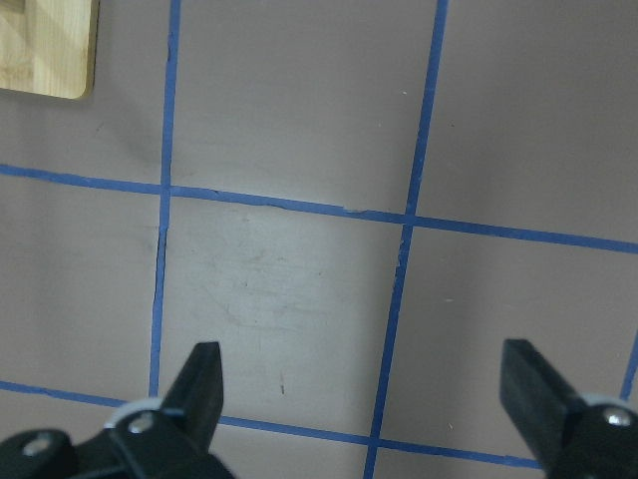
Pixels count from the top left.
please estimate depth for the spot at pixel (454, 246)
About 0.445 m.
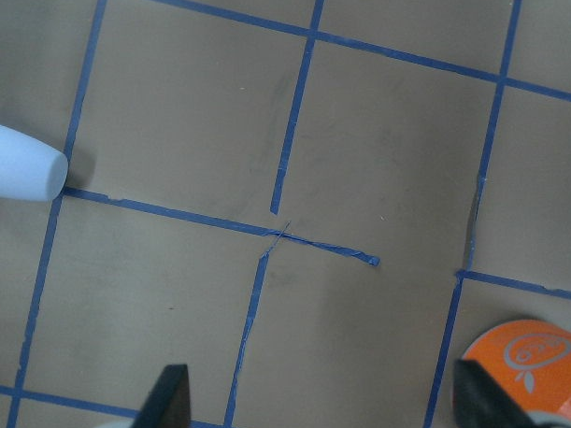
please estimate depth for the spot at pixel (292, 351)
About 0.518 m.
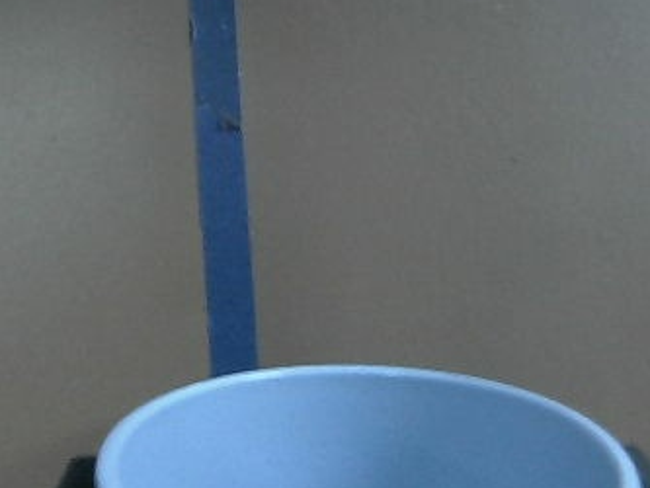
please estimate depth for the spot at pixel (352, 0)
About 0.201 m.
